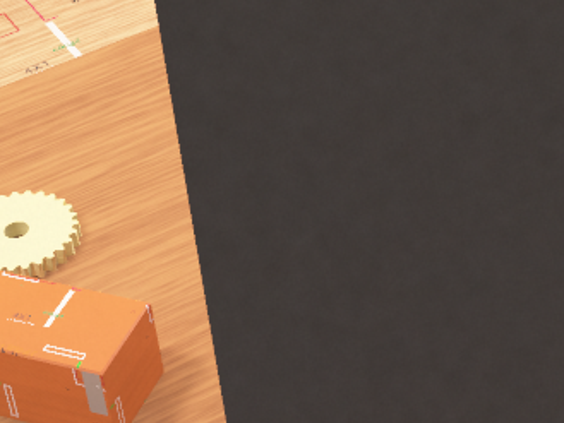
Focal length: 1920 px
Question: From where the camera stands, is the gear near (16, 218) or the spot at (436, 14) closer?
Answer: the spot at (436, 14)

Question: How long would a straight line from the gear near (16, 218) to the spot at (0, 180) be? (Unit: centimeters) Roughly is fine.
Answer: 4 centimetres

Question: Depth-wise, the spot at (503, 249) or the spot at (66, 341): which comes first?
Answer: the spot at (503, 249)

Question: If I'm looking through this camera, how far away is the spot at (539, 240)? (Unit: centimeters) Roughly is fine.
Answer: 44 centimetres

Question: Which sits closer to the camera, the spot at (462, 398) or the spot at (12, 324), in this frame?
Answer: the spot at (462, 398)

Question: Please tell me the depth of the spot at (0, 180) as seen from the camera. (Unit: centimeters) Roughly is fine.
Answer: 85 centimetres

Question: Between the spot at (12, 324) and the spot at (462, 398), what's the distance? (Unit: centimeters) Roughly is fine.
Answer: 29 centimetres

